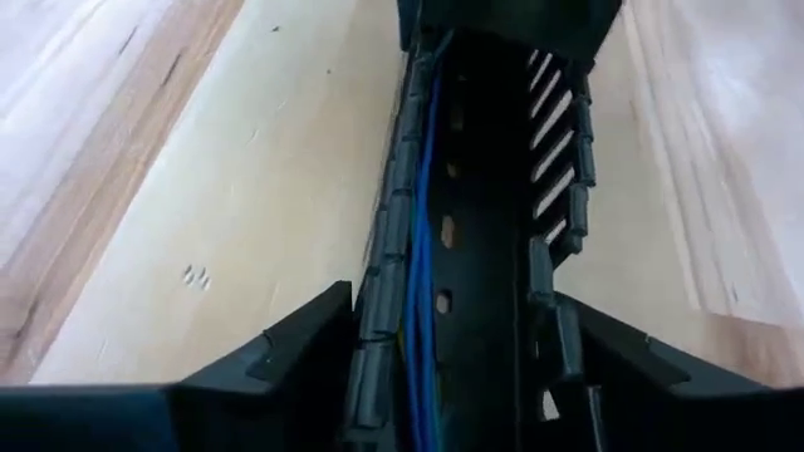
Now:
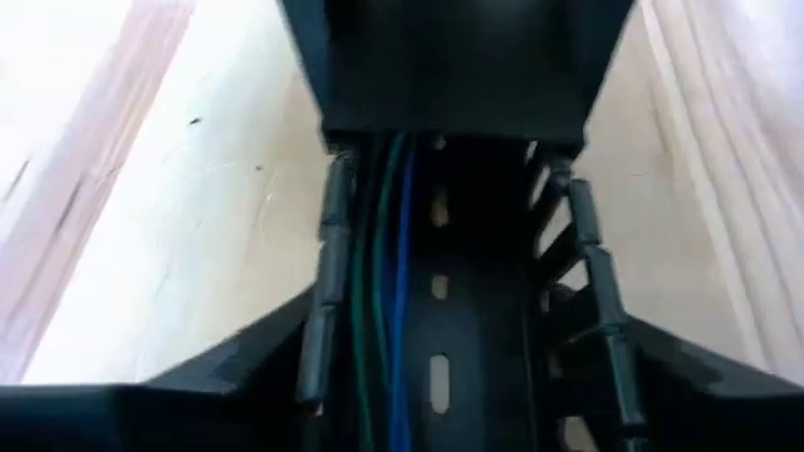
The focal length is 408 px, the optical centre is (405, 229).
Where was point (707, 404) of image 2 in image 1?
on the gripper
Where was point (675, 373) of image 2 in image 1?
on the gripper
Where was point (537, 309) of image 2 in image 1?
on the gripper
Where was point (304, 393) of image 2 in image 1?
on the gripper
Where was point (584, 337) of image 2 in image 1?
on the gripper
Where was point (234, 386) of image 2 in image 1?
on the gripper
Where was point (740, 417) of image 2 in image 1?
on the gripper
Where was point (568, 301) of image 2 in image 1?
on the gripper
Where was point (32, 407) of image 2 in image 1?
on the gripper
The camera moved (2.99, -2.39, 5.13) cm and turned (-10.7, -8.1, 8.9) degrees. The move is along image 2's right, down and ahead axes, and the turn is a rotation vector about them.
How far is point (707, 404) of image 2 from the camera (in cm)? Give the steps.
In image 1: it moves with the camera, so can't triangulate
Estimated depth ≈ 5.6 cm
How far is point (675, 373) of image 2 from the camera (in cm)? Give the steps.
In image 1: it moves with the camera, so can't triangulate
Estimated depth ≈ 6.2 cm
